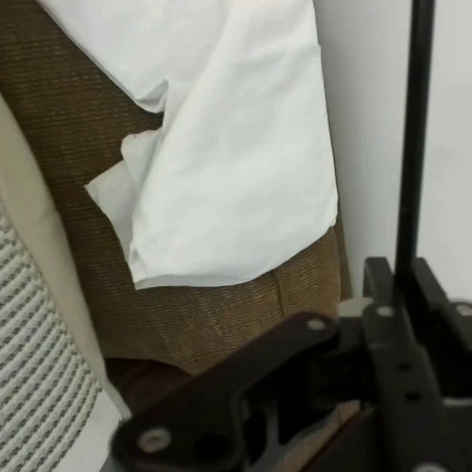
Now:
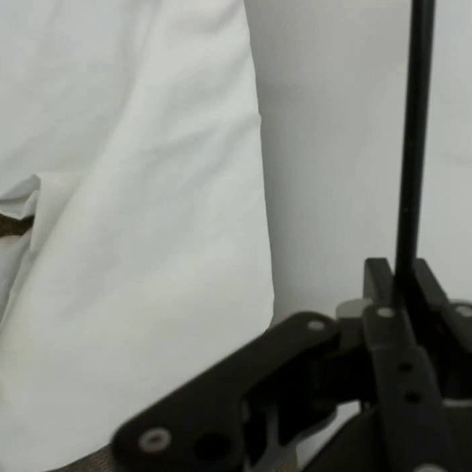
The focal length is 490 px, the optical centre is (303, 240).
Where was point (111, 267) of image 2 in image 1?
[212, 148]
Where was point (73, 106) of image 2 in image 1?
[188, 38]
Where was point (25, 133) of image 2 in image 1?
[159, 55]
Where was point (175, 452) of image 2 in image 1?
on the gripper
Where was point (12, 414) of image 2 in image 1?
[150, 233]
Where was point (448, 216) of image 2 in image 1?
out of view
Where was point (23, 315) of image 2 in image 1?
[157, 172]
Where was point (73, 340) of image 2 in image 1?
[188, 194]
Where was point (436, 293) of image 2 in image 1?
on the gripper
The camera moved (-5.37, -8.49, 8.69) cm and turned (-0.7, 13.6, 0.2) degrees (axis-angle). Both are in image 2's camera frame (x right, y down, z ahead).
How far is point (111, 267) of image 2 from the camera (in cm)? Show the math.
Same point in image 1: (212, 148)
Lens distortion: small
With the camera's turn undone = (212, 148) rotated by (0.7, -13.6, -0.2) degrees = (83, 135)
Shift in y = 135 - 267 = -132 px
Pixels from centre = 135 - 240 = -105 px
Depth = (focal length × move down - pixels from centre × move ahead) / shift = (490 × (-8.49) - (-105) × 8.69) / (-132) = (-4160.1 - (-912.45)) / (-132) = -3247.65 / (-132) = 24.6 cm
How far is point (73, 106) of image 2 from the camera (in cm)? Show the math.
Same point in image 1: (188, 38)
Lens distortion: small
With the camera's turn undone = (188, 38) rotated by (0.7, -13.6, -0.2) degrees = (54, 13)
Shift in y = 13 - 106 = -93 px
Pixels from centre = 13 - 240 = -227 px
Depth = (focal length × move down - pixels from centre × move ahead) / shift = (490 × (-8.49) - (-227) × 8.69) / (-93) = (-4160.1 - (-1972.63)) / (-93) = -2187.47 / (-93) = 23.5 cm
